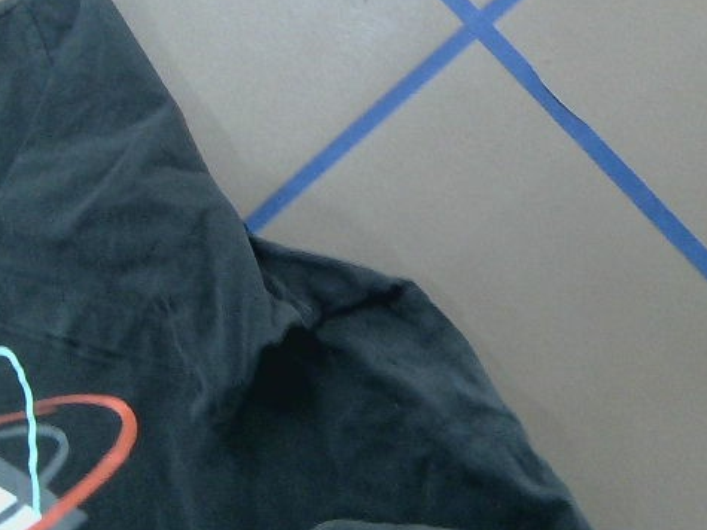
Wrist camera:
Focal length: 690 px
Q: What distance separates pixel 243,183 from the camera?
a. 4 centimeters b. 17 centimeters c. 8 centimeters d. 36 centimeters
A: d.
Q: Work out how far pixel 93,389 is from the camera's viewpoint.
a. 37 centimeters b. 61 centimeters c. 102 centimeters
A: a.
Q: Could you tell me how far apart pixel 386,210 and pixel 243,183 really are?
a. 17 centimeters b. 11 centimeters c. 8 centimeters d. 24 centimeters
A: c.
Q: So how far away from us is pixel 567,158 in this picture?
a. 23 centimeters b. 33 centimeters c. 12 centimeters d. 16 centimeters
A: b.
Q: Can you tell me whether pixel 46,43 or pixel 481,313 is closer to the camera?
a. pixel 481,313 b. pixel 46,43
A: a.
